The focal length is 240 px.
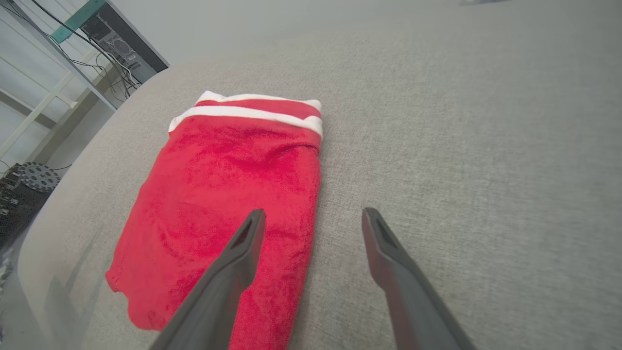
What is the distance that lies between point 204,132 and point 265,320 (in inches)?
5.59

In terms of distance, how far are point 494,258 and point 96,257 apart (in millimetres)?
345

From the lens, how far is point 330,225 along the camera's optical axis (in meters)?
0.150

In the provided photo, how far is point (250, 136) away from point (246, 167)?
0.075 feet

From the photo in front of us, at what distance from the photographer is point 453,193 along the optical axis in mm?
131

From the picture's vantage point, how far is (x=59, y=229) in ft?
1.073

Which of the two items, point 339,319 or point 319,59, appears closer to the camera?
point 339,319

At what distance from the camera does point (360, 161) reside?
16.6cm

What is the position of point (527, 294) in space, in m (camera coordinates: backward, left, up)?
(-0.098, -0.092, -0.043)

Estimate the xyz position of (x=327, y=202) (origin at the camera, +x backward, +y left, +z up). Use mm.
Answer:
(-159, -11, -6)

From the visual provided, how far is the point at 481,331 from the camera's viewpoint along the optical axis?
0.325ft

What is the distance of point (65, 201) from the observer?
364 millimetres

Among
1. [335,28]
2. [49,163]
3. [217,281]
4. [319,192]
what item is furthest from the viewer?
[49,163]

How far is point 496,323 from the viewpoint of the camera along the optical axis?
0.098 metres

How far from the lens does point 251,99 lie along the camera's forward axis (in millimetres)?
187

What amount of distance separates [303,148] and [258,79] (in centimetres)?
17.7

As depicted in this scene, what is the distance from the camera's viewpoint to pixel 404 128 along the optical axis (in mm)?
167

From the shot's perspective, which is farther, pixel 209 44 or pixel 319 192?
pixel 209 44

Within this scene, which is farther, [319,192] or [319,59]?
[319,59]

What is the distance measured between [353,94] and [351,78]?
0.082ft

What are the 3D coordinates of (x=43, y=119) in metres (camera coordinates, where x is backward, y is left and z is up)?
(-1.509, 1.787, 0.494)

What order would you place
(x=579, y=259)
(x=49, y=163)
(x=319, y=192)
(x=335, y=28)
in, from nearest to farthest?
(x=579, y=259) → (x=319, y=192) → (x=335, y=28) → (x=49, y=163)

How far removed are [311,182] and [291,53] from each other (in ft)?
0.744
